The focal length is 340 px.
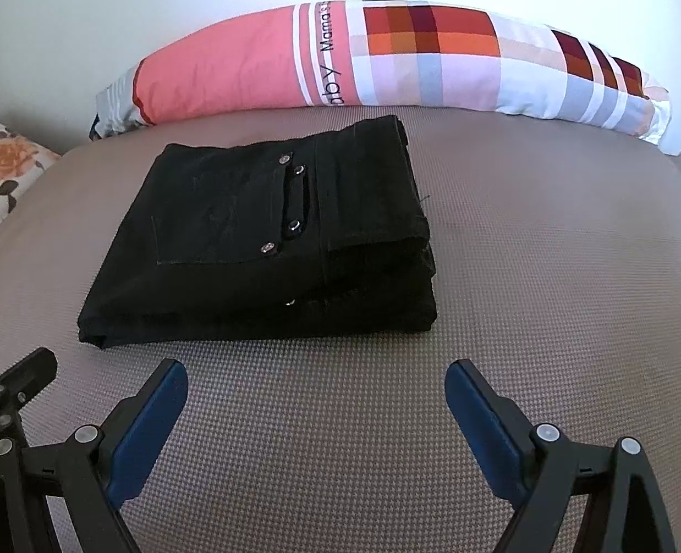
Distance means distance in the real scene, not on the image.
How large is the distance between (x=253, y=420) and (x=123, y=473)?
136 mm

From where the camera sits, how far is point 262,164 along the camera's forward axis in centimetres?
27.9

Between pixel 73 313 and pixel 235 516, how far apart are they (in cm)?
23.8

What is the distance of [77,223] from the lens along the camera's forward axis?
0.333 metres

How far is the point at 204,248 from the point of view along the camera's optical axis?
228 millimetres

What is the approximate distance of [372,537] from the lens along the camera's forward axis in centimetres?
14.3

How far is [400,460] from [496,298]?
0.139m

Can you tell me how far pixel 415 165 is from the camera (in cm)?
35.4

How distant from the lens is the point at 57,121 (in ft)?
1.767

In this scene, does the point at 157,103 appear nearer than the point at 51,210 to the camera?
No

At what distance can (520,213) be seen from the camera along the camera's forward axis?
0.299m

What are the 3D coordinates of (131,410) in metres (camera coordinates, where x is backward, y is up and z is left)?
(-0.076, -0.038, 0.057)

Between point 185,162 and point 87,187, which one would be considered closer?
point 185,162

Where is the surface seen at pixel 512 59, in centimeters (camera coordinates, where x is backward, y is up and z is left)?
(-35.9, 30.0, -25.0)

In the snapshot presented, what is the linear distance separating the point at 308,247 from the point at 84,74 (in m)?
0.702

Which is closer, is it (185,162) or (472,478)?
(472,478)

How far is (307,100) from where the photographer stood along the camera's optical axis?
1.479 ft

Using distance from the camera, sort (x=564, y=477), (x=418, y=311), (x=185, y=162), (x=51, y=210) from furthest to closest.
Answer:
(x=51, y=210) > (x=185, y=162) > (x=418, y=311) > (x=564, y=477)

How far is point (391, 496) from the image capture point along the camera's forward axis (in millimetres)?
158

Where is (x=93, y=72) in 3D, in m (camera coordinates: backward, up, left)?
(-0.464, 0.424, 0.503)

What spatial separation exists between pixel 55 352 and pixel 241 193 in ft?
0.735

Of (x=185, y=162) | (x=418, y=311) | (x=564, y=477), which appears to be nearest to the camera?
(x=564, y=477)

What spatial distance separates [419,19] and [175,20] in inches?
16.19
